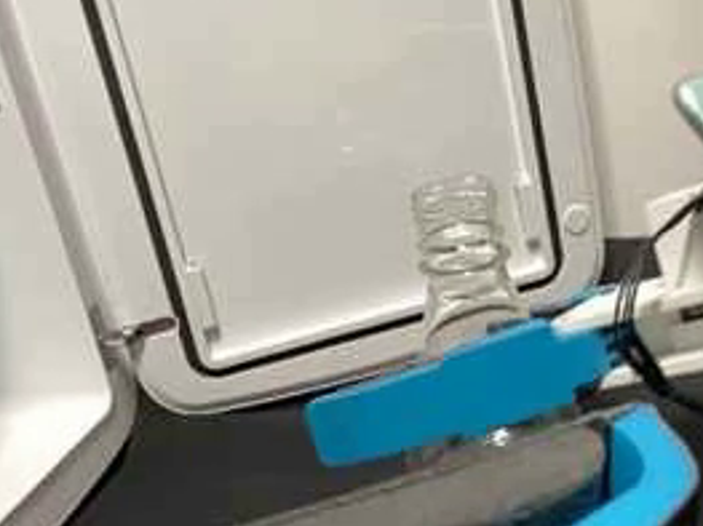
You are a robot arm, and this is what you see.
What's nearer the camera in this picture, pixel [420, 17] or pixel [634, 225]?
pixel [420, 17]
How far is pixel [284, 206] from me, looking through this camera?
about 62.3 cm
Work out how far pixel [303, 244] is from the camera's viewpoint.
about 63.0 cm
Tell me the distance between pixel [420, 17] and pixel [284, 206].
about 11.9 cm
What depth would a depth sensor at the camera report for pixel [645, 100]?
about 73.3 cm
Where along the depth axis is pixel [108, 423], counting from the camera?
about 61.1 cm
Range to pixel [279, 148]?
about 61.6 cm
